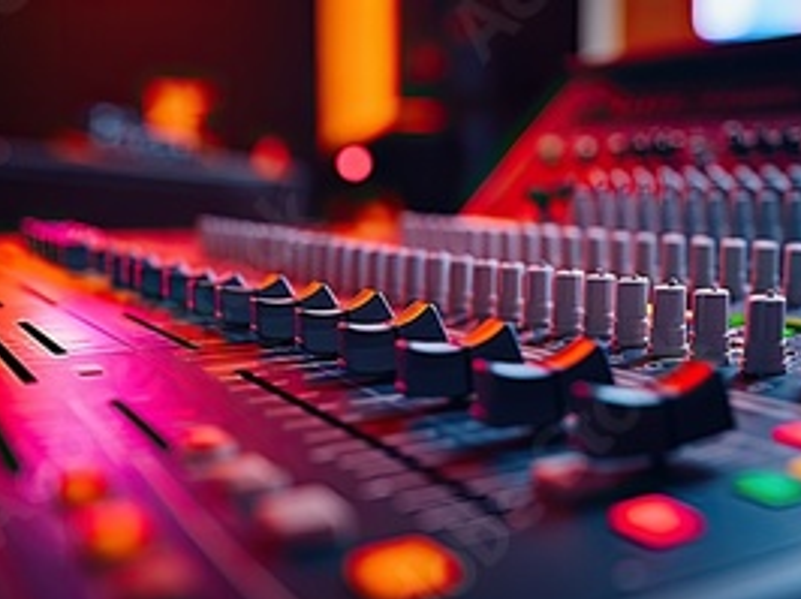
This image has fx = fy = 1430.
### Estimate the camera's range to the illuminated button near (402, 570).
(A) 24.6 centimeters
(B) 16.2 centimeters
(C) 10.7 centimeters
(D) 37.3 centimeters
B

